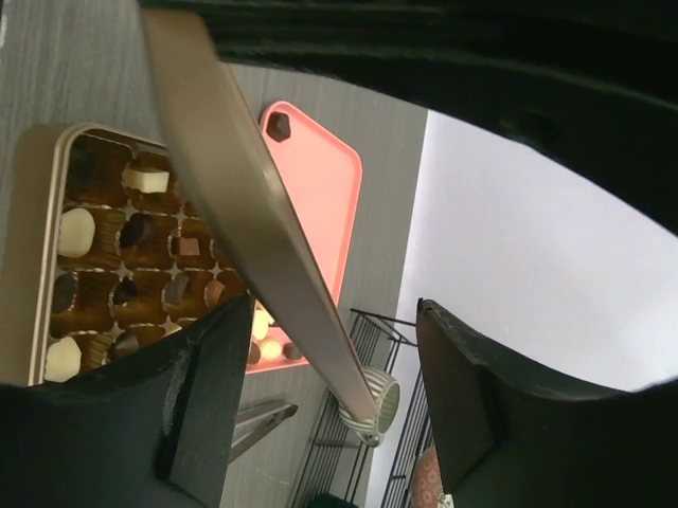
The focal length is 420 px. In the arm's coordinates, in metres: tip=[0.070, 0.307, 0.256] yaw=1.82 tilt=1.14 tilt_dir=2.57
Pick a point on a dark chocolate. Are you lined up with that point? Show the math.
Dark chocolate: pixel (138, 230)
Going straight down, the gripper lands at: (29, 238)
Gap right in the image ≈ 0.060 m
Gap up in the image ≈ 0.001 m
Image right, in the arm's axes = (cos(yaw), sin(yaw)) = (cos(1.82), sin(1.82)) = (-0.247, 0.969)
Image up, in the arm's axes = (-sin(yaw), cos(yaw)) = (-0.969, -0.247)
Move = gap right × image right + gap up × image up = 0.060 × (-0.247, 0.969) + 0.001 × (-0.969, -0.247) = (-0.016, 0.058) m
Target = tip + move = (0.070, 0.307) + (-0.016, 0.058) = (0.054, 0.365) m
Length of the move = √((-0.016)² + 0.058²) = 0.060 m
Lined up (within 0.02 m)? 0.060 ≥ 0.02, so no
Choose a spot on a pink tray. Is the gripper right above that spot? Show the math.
Pink tray: pixel (319, 166)
Going straight down, the gripper lands at: (29, 238)
Gap right in the image ≈ 0.335 m
Gap up in the image ≈ 0.048 m
Image right, in the arm's axes = (cos(yaw), sin(yaw)) = (cos(1.82), sin(1.82)) = (-0.247, 0.969)
Image up, in the arm's axes = (-sin(yaw), cos(yaw)) = (-0.969, -0.247)
Move = gap right × image right + gap up × image up = 0.335 × (-0.247, 0.969) + 0.048 × (-0.969, -0.247) = (-0.129, 0.313) m
Target = tip + move = (0.070, 0.307) + (-0.129, 0.313) = (-0.059, 0.620) m
Length of the move = √((-0.129)² + 0.313²) = 0.339 m
Lined up (within 0.02 m)? 0.339 ≥ 0.02, so no
